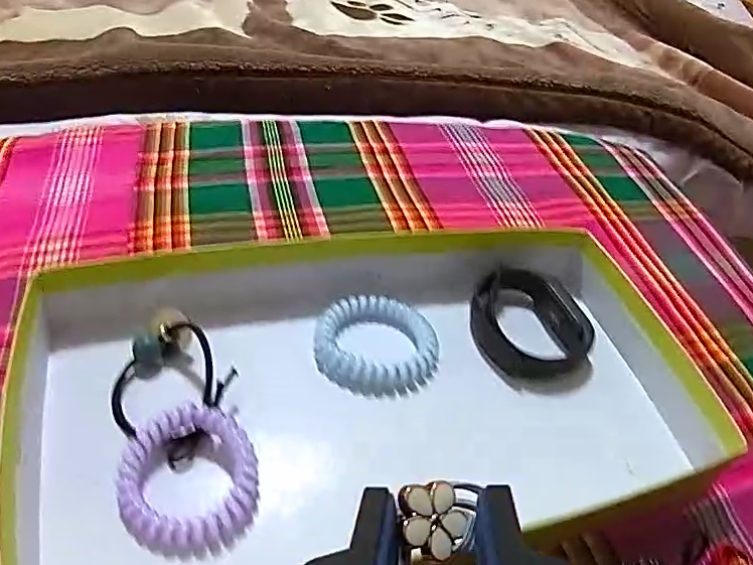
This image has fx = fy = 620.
For a narrow frame that holds only half the photo, left or right, which half should go in so the black wristband is included? Right.
Assuming x increases rightward, does the tray located at [629, 432] have a smaller x-coordinate than the image's centre pixel? No.
Cutting the print down the middle and keeping only the left piece, would you still have most of the tray located at [629, 432]? No.
If a second camera were placed far out along the first camera's view direction, facing back at it, which object would it see as closer, the flower charm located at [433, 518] or the black wristband? The black wristband.
If the flower charm rolls and bumps the black wristband, does the black wristband get pushed left or right as the camera sees it? Right.
For a time-of-flight sensor at the lens, would the black wristband or the flower charm return its echo later? Answer the flower charm or the black wristband. The black wristband.
